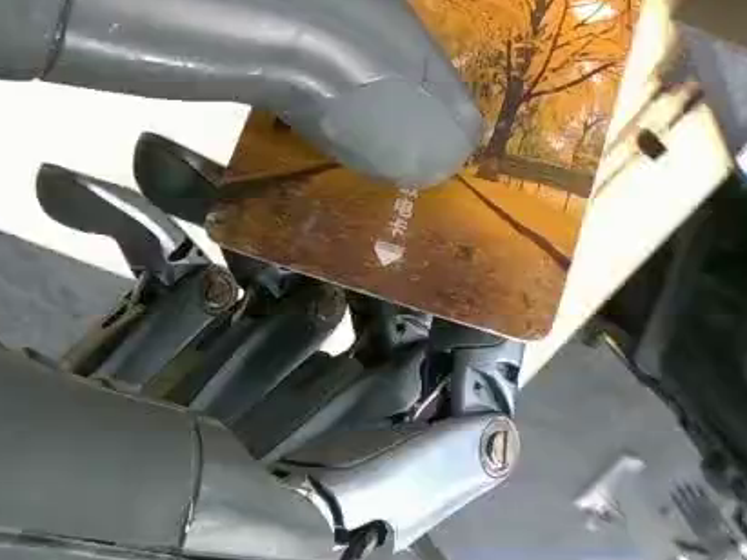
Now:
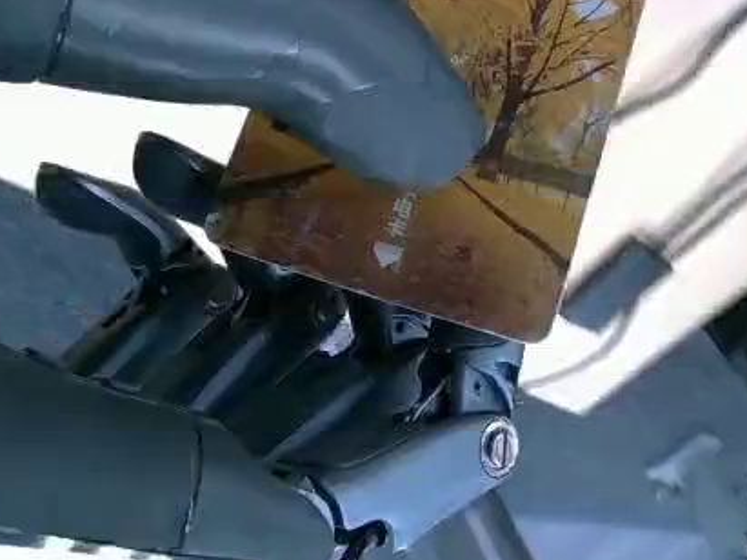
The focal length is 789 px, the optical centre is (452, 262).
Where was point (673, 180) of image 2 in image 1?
hidden
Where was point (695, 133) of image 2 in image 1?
hidden
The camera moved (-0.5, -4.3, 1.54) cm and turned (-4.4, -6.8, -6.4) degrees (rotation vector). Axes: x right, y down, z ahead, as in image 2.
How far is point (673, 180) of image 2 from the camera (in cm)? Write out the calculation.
Same point in image 1: hidden, so can't triangulate
Depth by eye: about 46.7 cm
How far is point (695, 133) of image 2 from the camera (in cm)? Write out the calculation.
Same point in image 1: hidden, so can't triangulate
Depth by eye: about 44.0 cm
